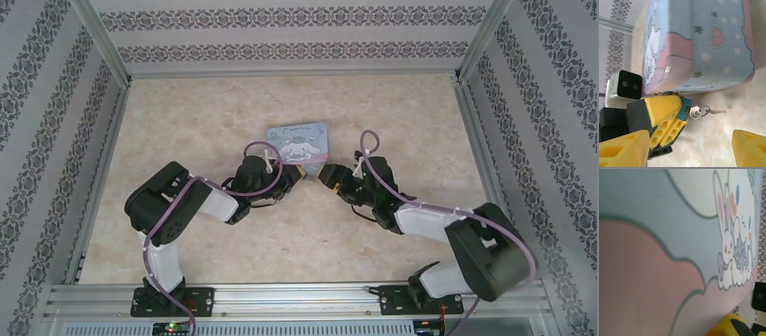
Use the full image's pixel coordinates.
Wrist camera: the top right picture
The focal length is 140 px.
* **hand-frame displacement to the light blue rectangular tin box seen at column 718, row 52:** 1.9 centimetres to the right, 5.1 centimetres up, 2.8 centimetres forward.
* **the tiny thin dull-metal key seen at column 718, row 111 lateral side vs the fingertips:** Right.
* **the small teal-tinted dark grey padlock seen at column 684, row 109 left-right offset from the gripper axis:** 0.6 centimetres to the left.
* **approach-axis distance from the fingertips to the small teal-tinted dark grey padlock seen at column 684, row 109:** 5.4 centimetres.
